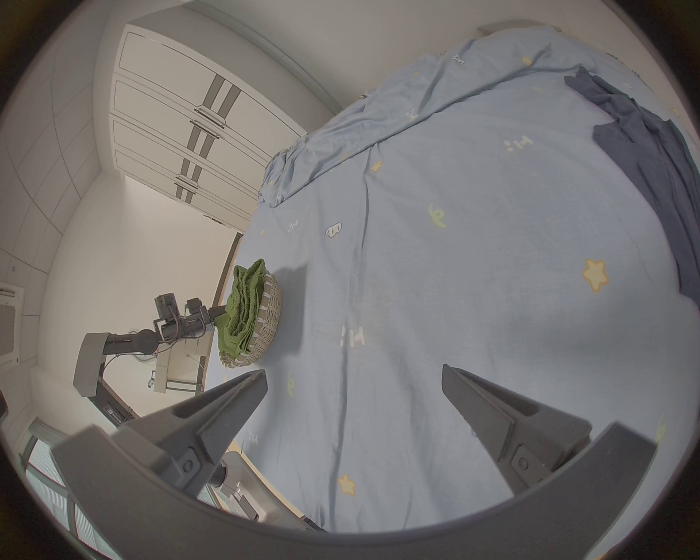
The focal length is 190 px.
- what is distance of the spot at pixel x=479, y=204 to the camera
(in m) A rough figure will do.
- Roughly 0.23 metres.
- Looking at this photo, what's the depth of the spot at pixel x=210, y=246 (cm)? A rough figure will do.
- Roughly 281 centimetres.
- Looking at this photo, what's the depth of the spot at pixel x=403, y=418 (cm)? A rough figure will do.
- Roughly 20 centimetres.
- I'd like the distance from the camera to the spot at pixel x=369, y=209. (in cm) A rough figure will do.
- Roughly 37 centimetres.
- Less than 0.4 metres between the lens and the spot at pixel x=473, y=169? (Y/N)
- Y.
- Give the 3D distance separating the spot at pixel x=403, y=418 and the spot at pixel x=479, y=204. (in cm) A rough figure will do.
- Roughly 31 centimetres.
